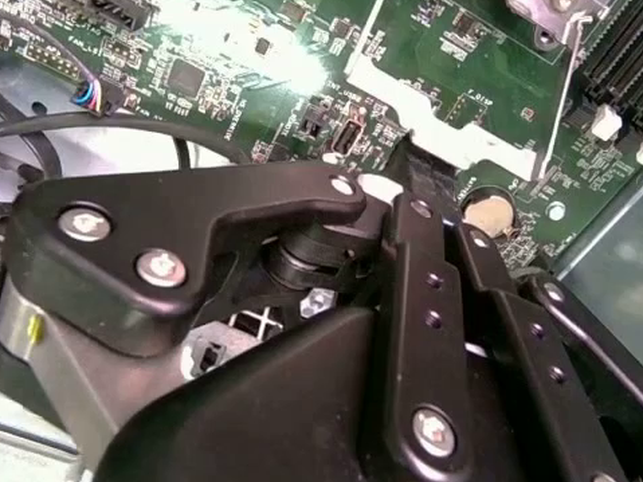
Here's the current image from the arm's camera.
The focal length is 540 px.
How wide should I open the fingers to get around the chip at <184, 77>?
1.1cm
